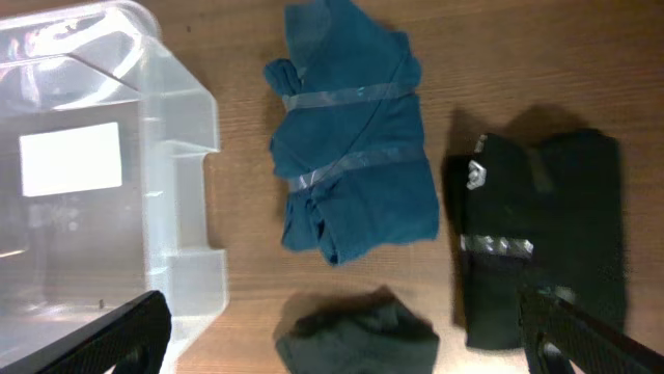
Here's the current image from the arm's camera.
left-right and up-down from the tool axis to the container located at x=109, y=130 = 24.7 cm to the left, 2.7 cm down
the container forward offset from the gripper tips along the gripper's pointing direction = 29.1 cm
